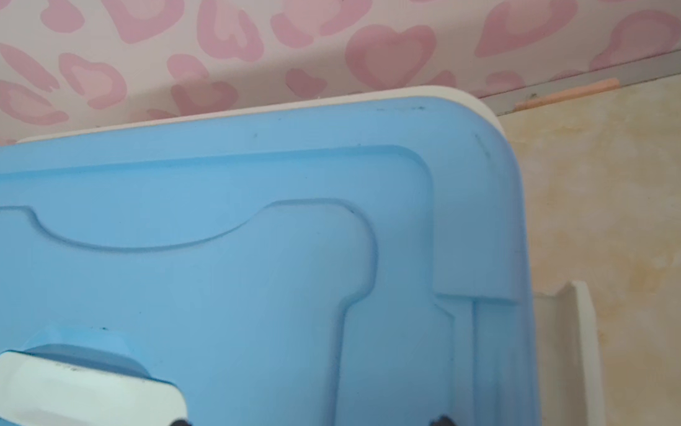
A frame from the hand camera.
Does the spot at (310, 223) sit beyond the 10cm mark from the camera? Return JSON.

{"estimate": true}

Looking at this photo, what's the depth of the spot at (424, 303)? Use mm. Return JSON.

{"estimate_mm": 134}

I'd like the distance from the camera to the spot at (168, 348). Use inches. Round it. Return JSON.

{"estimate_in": 6}

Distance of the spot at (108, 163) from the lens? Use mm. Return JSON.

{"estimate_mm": 206}

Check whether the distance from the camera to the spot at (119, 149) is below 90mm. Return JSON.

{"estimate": false}

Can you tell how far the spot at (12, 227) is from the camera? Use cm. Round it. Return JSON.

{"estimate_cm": 21}

